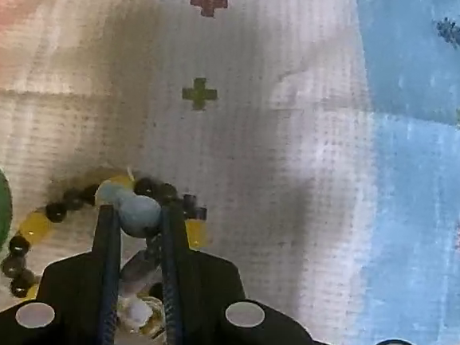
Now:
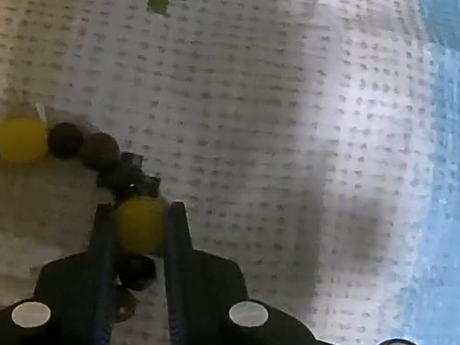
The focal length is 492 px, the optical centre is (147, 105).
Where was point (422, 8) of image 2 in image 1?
[371, 89]
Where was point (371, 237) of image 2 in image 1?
[339, 235]
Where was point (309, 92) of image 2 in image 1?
[293, 151]
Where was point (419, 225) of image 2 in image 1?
[370, 226]
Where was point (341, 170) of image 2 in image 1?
[317, 196]
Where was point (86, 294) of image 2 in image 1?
on the gripper
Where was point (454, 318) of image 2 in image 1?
[405, 287]
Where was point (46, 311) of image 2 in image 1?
on the gripper
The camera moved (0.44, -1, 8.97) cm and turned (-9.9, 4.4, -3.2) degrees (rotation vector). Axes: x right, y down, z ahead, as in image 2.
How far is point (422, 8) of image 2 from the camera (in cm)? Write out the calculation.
Same point in image 1: (371, 89)
Lens distortion: too large to triangulate
Estimated depth ≈ 14.0 cm
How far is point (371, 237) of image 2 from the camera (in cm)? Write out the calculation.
Same point in image 1: (339, 235)
Lens distortion: too large to triangulate
Estimated depth ≈ 11.9 cm
